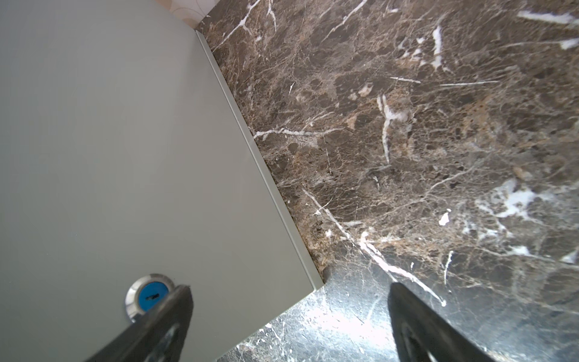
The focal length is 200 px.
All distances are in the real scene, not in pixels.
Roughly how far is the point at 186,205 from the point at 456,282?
23.8cm

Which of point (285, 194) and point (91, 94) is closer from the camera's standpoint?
point (91, 94)

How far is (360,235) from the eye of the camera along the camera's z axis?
0.723 ft

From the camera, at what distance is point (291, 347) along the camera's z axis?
0.256 m

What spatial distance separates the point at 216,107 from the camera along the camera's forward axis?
0.311 m

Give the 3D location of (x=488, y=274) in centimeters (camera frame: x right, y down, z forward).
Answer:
(15.8, 7.0, 16.1)

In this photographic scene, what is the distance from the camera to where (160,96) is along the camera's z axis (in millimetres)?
234

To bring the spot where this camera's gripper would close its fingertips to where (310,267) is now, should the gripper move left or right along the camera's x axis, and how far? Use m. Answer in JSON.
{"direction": "right", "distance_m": 0.026}

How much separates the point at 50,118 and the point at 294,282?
23.2cm

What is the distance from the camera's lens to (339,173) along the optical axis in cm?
24.1

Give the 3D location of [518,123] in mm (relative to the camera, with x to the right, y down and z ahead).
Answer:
(180, -41, 159)

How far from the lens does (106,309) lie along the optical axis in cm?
10.5

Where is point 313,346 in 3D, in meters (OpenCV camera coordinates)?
(0.029, 0.184, 0.239)

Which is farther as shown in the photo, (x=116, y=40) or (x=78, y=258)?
(x=116, y=40)

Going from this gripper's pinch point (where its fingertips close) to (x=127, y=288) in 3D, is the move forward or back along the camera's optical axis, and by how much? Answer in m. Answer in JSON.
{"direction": "forward", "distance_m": 0.021}

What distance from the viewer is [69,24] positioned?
19.7cm

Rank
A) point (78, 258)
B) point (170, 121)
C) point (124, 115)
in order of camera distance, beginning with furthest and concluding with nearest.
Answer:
point (170, 121) → point (124, 115) → point (78, 258)

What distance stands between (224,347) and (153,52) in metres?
0.333

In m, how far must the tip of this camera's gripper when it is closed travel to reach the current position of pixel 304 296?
0.135

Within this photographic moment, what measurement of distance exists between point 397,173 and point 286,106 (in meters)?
0.175

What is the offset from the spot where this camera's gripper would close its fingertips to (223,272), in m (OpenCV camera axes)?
(-0.052, 0.020, 0.069)

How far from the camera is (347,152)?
9.37 inches

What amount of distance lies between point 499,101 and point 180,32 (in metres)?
0.480

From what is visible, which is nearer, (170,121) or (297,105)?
(170,121)

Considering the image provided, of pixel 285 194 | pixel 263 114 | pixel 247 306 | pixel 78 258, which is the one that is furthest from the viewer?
pixel 263 114

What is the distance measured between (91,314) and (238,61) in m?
0.384

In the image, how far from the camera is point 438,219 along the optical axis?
182 mm
